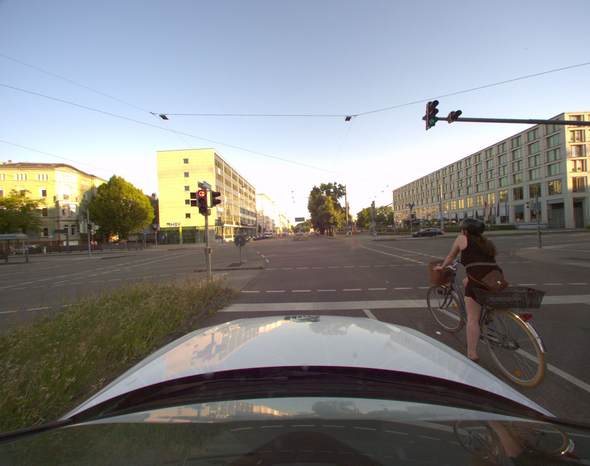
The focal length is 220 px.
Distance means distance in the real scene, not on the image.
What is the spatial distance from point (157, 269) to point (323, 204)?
5892 cm

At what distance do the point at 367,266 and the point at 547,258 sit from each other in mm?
9124

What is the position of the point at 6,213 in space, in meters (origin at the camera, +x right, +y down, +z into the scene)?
(-48.98, -3.04, 36.97)

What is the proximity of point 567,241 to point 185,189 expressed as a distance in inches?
2497

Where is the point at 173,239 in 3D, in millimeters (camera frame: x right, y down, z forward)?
(-27934, 1821, 49124)

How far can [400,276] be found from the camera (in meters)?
7.48

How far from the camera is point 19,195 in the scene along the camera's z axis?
39110mm

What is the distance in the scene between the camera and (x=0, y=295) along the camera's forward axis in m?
7.73

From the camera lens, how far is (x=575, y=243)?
51.4 ft

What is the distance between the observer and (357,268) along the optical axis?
941 centimetres

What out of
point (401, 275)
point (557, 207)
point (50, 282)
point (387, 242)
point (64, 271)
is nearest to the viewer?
point (401, 275)

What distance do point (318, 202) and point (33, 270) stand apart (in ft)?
202

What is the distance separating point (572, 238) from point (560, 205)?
43.5m

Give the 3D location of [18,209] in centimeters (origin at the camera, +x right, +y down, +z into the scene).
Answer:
(-5154, -401, 4051)

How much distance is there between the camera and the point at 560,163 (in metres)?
45.1

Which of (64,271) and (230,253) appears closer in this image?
(64,271)

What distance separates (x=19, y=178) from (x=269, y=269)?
63.6 meters

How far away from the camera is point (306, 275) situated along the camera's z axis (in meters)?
8.10

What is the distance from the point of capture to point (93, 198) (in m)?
47.4

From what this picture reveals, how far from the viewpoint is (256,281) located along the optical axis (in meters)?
7.32

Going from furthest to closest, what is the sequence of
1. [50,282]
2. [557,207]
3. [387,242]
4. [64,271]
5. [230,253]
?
[557,207] → [387,242] → [230,253] → [64,271] → [50,282]

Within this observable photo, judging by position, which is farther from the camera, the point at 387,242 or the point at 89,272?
the point at 387,242

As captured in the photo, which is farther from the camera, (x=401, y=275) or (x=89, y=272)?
(x=89, y=272)
